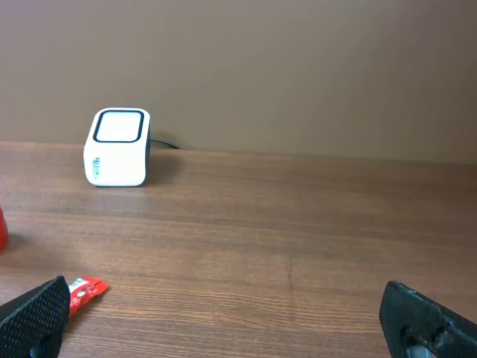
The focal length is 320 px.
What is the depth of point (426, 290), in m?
0.334
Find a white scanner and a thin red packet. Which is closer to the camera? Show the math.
White scanner: pixel (116, 144), depth ≈ 47.6 cm
Thin red packet: pixel (87, 287), depth ≈ 30.5 cm
Depths: 30.5 < 47.6
Closer: thin red packet
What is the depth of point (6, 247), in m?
0.363
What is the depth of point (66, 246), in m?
0.369
